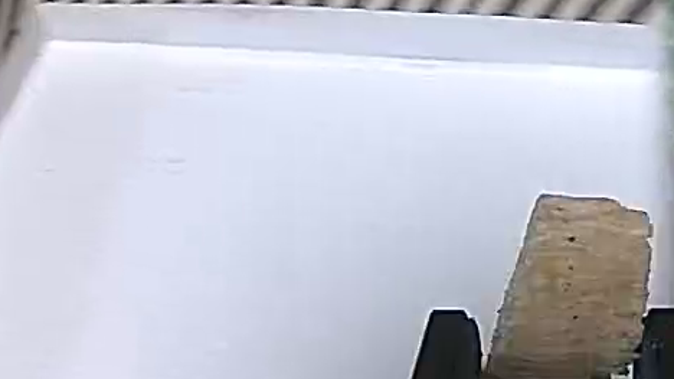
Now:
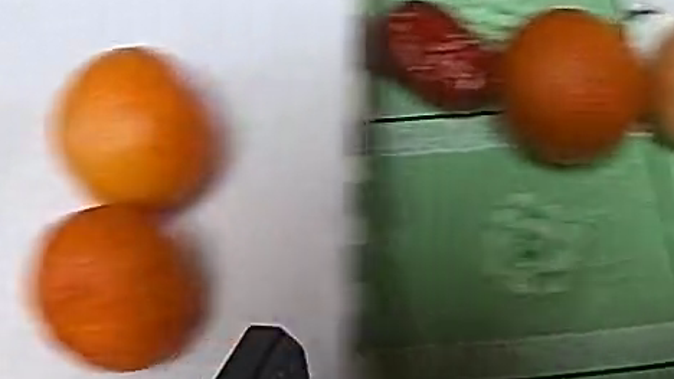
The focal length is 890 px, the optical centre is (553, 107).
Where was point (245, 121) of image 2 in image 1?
hidden
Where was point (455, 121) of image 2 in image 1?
out of view
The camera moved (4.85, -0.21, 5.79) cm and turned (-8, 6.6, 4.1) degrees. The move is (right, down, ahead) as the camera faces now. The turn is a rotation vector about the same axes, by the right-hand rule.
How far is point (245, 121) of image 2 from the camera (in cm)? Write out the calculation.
In image 1: hidden, so can't triangulate
Estimated depth ≈ 18.5 cm
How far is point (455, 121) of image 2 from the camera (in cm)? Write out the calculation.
In image 1: out of view, so can't triangulate
Estimated depth ≈ 19.2 cm
